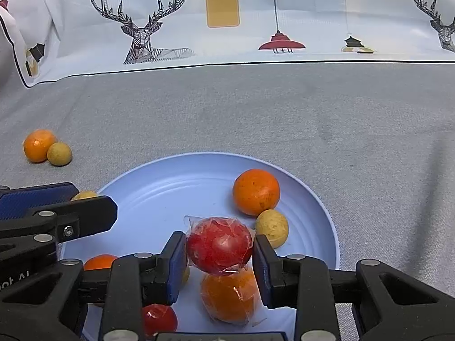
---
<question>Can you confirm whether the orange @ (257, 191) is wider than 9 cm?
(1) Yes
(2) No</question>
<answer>(2)</answer>
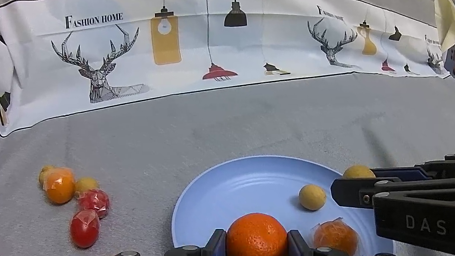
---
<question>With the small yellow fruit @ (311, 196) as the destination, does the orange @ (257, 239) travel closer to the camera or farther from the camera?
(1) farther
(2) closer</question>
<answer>(1)</answer>
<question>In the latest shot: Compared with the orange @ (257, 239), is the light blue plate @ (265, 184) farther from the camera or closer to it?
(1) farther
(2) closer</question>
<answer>(1)</answer>
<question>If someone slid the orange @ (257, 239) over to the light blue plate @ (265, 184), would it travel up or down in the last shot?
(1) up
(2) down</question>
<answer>(1)</answer>
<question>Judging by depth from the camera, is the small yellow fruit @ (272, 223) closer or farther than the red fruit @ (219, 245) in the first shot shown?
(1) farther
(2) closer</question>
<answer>(1)</answer>
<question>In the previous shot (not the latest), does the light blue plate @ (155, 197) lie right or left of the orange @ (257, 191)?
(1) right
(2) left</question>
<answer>(2)</answer>
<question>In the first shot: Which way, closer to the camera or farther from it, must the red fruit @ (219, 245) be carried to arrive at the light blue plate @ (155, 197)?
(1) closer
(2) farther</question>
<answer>(2)</answer>
